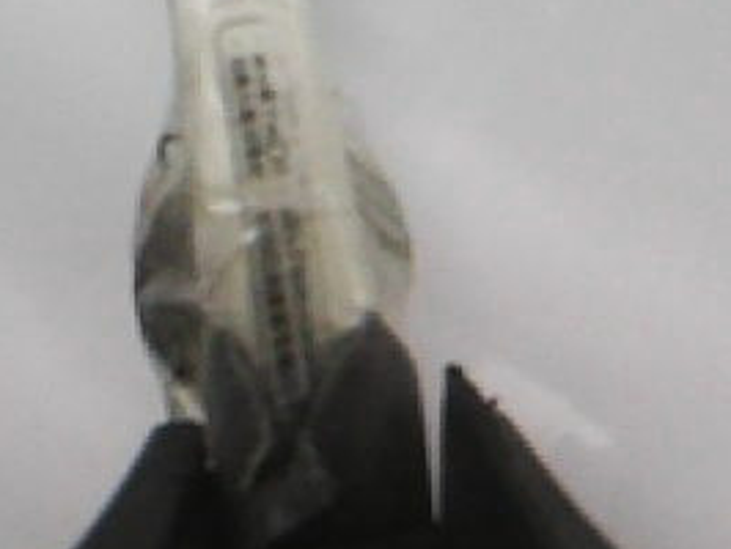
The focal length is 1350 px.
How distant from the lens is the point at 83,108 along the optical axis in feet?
0.913

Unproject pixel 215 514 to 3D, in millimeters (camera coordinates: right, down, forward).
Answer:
(-12, 19, 108)

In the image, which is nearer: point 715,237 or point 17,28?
point 715,237

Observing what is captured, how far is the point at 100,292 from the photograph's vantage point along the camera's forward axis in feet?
0.938

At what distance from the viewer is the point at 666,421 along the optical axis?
0.813 feet

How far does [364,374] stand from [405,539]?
2.0 cm

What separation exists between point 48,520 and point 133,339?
0.058m

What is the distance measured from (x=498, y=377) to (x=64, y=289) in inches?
3.84

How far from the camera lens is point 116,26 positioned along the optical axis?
0.278 m

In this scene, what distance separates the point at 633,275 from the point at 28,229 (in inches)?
5.05

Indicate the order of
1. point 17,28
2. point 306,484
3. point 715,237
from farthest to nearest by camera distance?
point 17,28 > point 715,237 > point 306,484

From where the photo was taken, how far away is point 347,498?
10.2 cm

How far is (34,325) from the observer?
0.298 m

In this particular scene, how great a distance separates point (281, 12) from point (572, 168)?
0.425 ft

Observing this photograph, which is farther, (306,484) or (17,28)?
(17,28)

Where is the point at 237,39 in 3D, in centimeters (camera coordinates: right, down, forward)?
(-1.2, -2.2, 12.6)

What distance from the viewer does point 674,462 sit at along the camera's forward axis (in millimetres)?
249

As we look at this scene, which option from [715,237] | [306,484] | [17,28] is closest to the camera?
[306,484]

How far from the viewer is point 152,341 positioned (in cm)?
12.7

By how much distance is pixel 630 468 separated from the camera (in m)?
0.250

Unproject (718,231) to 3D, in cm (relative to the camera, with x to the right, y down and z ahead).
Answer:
(6.3, -0.8, 24.4)

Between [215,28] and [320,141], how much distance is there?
0.016m
